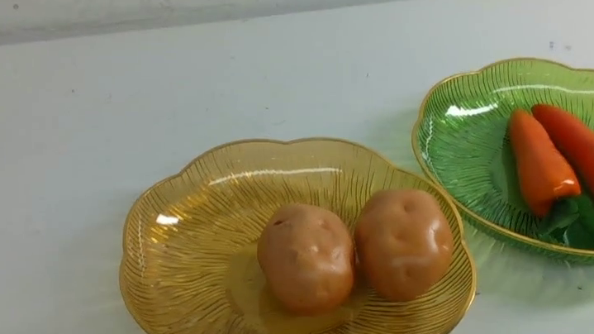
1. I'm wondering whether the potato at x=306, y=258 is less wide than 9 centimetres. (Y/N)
Y
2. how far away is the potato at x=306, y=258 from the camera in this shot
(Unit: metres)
0.480 metres
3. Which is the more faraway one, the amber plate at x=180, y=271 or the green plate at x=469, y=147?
the green plate
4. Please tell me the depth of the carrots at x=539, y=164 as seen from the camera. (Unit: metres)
0.599 metres
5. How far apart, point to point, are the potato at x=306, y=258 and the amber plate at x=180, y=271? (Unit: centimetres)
10.7 centimetres
